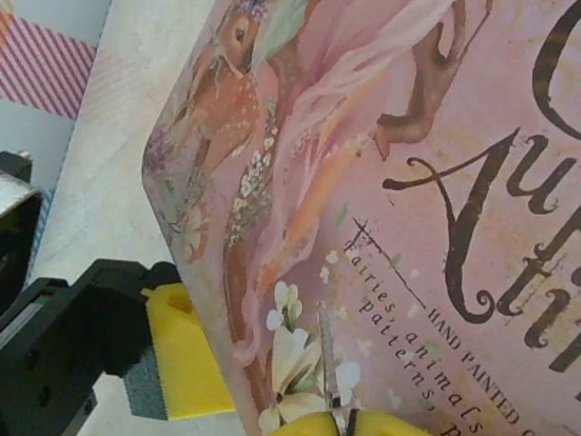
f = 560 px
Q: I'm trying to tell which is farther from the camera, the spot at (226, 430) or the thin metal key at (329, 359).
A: spot at (226, 430)
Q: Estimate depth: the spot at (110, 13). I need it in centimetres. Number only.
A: 60
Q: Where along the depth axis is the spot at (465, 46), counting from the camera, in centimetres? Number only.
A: 10
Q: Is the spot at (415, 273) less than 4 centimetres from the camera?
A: No
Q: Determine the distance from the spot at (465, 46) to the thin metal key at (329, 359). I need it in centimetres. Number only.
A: 7
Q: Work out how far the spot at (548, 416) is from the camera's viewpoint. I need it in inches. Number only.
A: 3
